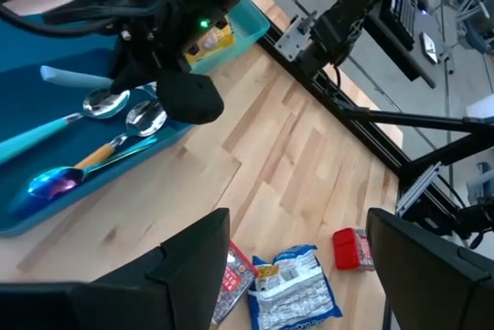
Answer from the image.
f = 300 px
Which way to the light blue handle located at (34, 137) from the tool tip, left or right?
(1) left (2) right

1

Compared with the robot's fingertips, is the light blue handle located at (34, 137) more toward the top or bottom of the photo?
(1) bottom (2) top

2

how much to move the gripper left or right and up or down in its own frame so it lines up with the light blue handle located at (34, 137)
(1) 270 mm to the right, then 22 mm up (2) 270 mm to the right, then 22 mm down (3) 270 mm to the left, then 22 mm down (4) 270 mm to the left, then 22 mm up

3

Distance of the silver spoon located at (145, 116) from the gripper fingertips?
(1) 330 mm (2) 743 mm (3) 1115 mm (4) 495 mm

1

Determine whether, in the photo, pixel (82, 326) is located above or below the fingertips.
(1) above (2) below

2

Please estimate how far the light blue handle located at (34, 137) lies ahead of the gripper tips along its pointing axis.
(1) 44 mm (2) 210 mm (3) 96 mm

2

